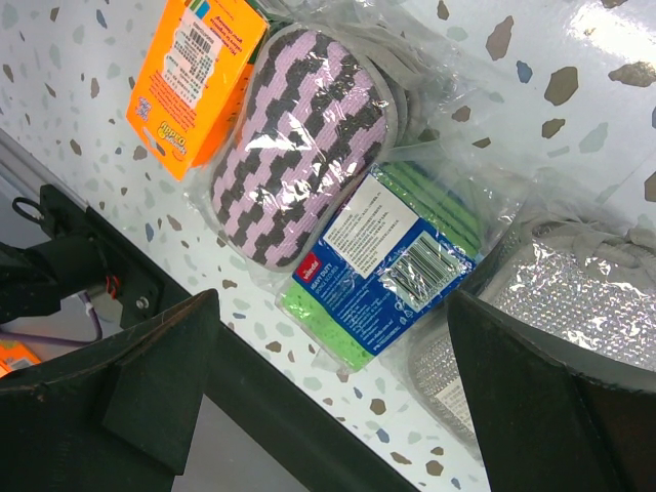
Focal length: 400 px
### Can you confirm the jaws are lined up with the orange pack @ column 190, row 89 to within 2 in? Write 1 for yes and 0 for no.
0

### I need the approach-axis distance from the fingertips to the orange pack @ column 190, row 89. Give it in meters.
~0.165 m.

